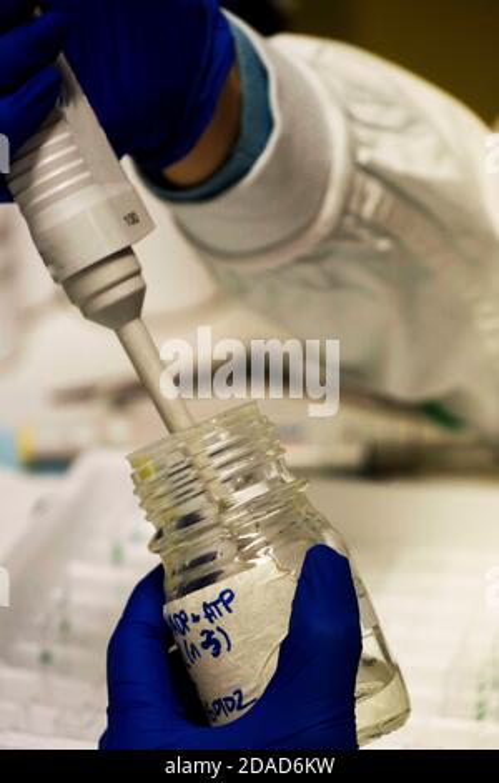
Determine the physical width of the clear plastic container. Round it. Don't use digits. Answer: five centimetres
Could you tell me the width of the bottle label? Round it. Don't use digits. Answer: three centimetres
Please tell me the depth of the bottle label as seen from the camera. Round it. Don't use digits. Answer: forty-six centimetres
